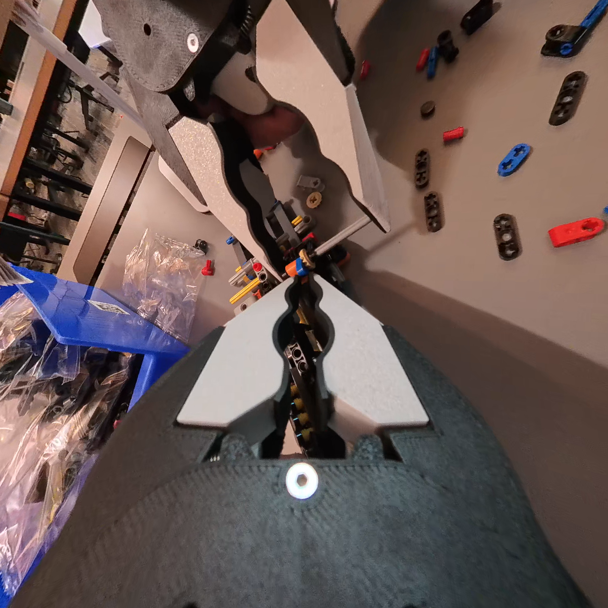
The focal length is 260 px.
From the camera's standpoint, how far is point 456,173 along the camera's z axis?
14.6 centimetres

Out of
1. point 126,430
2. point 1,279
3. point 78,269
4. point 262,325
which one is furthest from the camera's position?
point 78,269

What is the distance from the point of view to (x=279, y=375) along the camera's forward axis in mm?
76

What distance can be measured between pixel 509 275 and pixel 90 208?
0.609 m

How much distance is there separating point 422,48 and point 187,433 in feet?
0.813

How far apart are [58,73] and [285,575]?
1.945 meters

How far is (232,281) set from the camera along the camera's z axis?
181 millimetres

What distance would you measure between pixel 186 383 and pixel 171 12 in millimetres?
147

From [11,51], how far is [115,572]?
2.986 m

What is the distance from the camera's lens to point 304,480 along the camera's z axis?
0.052 meters

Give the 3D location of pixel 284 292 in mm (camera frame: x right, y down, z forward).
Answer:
(-9, -5, 115)

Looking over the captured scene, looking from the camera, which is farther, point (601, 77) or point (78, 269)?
point (78, 269)

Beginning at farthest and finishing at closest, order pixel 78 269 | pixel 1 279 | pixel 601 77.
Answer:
1. pixel 78 269
2. pixel 1 279
3. pixel 601 77

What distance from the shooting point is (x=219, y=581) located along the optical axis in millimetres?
38

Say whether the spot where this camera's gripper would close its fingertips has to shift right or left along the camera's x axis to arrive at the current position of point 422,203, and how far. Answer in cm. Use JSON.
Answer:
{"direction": "right", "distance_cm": 7.1}

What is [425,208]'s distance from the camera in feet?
0.497

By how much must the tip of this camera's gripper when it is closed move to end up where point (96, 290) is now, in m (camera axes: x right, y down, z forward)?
(-0.290, -0.004, 0.204)

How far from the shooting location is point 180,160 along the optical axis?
13.8 cm

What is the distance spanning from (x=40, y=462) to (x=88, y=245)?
14.51 inches

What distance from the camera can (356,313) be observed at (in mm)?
102

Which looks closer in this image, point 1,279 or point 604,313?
point 604,313

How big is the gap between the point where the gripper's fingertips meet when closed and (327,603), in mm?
129

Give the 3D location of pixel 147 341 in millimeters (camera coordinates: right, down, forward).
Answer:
(-129, 31, 211)

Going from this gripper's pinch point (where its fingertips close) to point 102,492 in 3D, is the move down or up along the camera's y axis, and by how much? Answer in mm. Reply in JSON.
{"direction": "down", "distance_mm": 53}

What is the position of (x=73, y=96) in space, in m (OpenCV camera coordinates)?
(-2.917, -2.627, 3.234)

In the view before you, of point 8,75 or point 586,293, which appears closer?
point 586,293

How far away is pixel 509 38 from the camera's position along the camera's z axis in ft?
0.462
